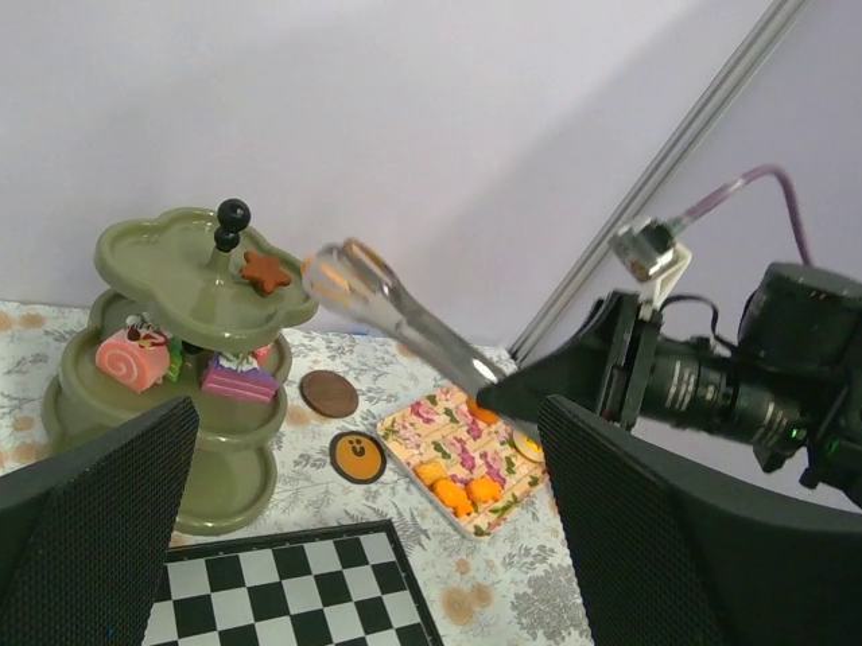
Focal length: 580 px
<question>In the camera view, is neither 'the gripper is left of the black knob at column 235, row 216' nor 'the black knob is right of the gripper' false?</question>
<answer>no</answer>
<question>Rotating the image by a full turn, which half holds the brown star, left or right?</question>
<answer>left</answer>
